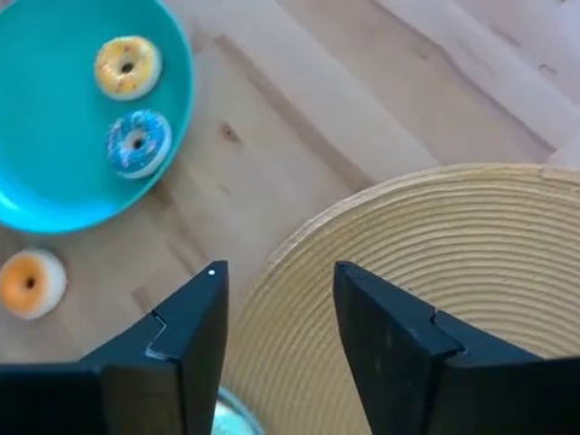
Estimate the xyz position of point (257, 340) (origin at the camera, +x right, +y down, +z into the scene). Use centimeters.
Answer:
(-2.1, 8.0, 25.5)

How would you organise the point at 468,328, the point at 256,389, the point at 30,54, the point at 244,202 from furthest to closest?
1. the point at 30,54
2. the point at 244,202
3. the point at 256,389
4. the point at 468,328

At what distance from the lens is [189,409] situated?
0.199 feet

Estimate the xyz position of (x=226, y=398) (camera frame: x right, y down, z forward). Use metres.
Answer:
(-0.038, 0.109, 0.233)

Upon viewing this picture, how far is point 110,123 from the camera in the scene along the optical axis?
0.286m

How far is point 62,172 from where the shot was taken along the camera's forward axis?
0.282 m

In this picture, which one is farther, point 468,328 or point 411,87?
point 411,87

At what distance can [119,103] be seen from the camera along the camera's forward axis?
11.33 inches

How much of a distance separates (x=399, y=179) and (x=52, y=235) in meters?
0.253

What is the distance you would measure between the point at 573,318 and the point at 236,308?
7.97 inches

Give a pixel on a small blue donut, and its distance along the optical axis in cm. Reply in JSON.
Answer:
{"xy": [135, 140], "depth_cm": 26.3}

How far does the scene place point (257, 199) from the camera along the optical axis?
27.2 centimetres

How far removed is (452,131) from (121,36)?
24.2 cm

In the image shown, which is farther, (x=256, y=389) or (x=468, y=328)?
(x=256, y=389)

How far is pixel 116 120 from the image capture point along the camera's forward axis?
28.6 cm

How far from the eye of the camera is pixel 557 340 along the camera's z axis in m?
0.244

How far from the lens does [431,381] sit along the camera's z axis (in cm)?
6.4

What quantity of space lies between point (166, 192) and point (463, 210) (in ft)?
0.658
